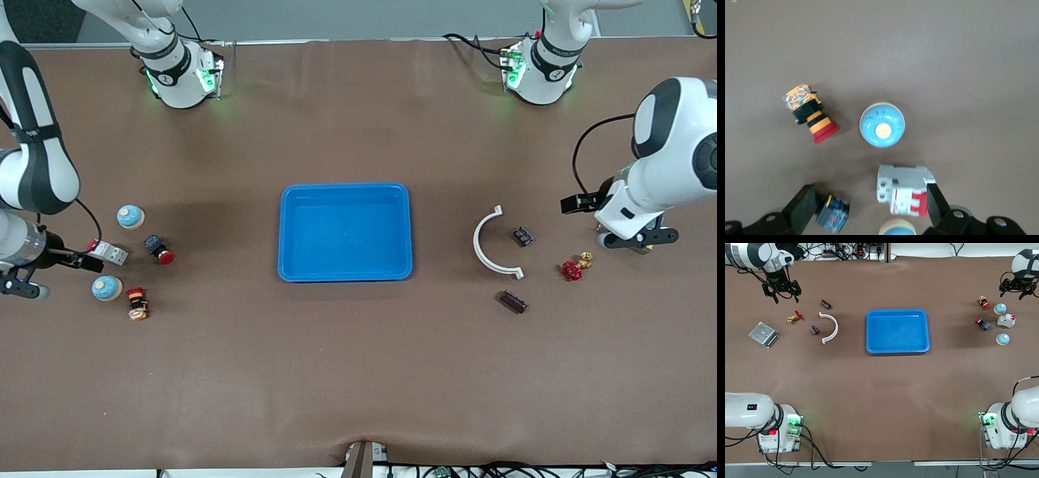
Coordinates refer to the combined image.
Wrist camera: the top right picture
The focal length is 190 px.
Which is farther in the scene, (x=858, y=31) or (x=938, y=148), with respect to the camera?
(x=938, y=148)

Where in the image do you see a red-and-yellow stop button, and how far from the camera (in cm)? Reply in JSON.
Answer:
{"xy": [811, 114], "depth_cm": 24.6}

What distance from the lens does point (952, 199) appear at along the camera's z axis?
1.007 feet

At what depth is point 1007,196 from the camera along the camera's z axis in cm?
31.0

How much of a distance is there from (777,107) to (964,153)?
11.24 inches

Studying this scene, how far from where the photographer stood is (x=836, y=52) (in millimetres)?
259

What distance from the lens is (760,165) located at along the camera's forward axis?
0.284 meters

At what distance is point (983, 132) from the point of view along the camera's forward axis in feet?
0.943

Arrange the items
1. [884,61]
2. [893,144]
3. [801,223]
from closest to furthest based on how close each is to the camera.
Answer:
1. [801,223]
2. [884,61]
3. [893,144]

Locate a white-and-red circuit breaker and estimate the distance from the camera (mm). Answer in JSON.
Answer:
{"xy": [901, 195], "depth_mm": 231}

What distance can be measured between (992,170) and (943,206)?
0.232 meters

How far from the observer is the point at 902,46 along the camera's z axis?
261 mm

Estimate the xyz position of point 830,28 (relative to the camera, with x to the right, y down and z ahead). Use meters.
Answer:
(-0.071, -0.120, 0.253)

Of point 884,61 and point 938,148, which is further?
point 938,148

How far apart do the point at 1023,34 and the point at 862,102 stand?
24.5 cm

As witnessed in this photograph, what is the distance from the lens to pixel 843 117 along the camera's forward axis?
0.277 meters

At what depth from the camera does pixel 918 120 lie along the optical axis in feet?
0.922

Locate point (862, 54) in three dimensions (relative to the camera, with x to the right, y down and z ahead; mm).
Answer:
(-28, -88, 261)

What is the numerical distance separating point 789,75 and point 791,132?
0.268ft
